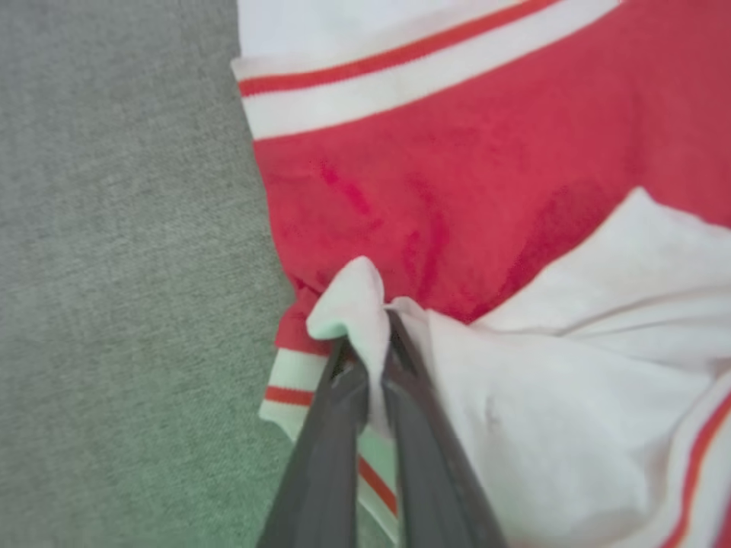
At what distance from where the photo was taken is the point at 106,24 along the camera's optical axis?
0.15m

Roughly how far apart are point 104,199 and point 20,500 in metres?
0.12

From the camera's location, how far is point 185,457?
0.437ft

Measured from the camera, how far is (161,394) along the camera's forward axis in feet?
0.44

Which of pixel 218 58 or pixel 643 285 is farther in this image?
pixel 218 58

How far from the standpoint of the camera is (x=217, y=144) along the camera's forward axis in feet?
0.46

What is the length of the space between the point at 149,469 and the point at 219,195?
0.329 ft

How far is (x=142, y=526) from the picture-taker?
0.13 metres

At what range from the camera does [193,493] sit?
0.434 feet

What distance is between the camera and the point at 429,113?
116 millimetres

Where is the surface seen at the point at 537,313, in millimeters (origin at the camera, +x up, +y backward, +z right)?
(-11, -108, 50)

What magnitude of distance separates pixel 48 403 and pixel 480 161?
178mm

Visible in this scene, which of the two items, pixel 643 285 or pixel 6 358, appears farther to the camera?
pixel 6 358

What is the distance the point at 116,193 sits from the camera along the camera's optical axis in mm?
144

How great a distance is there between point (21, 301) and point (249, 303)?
9.5 cm

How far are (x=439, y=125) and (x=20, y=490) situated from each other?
20.4 centimetres

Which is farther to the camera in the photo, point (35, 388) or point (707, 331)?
point (35, 388)

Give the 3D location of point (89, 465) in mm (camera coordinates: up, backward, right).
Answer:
(-70, -138, -100)

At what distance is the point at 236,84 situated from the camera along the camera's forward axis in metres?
0.14

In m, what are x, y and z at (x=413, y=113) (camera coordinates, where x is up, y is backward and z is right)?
(0.051, -0.116, 0.015)

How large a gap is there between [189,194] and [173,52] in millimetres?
61
